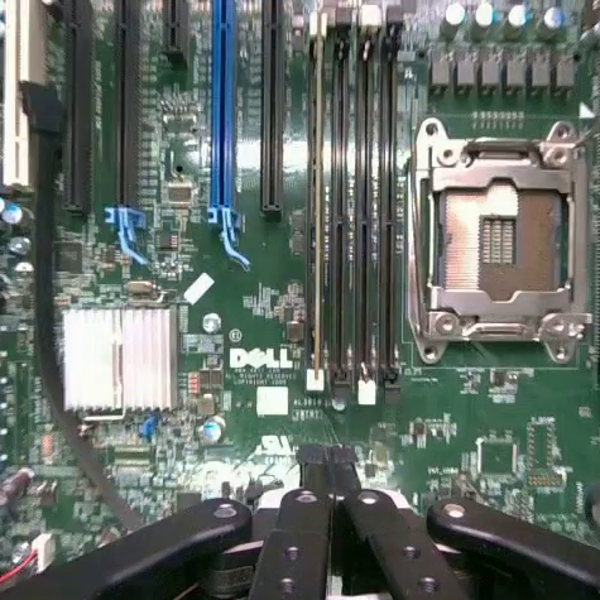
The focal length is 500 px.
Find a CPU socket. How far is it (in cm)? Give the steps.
Position in the image: (497, 205)
Edges: (499, 139), (499, 340)
Size in the image = 340 - 139 = 201 px
True size ≈ 8.4 cm
Distance from the camera = focal length · true size / size in the image = 500 · 8.4 / 201 = 20.9 cm
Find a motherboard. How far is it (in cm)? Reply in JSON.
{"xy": [350, 228], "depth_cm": 21.1}
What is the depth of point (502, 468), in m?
0.214
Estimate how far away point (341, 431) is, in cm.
21.4
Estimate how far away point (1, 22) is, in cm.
20.4
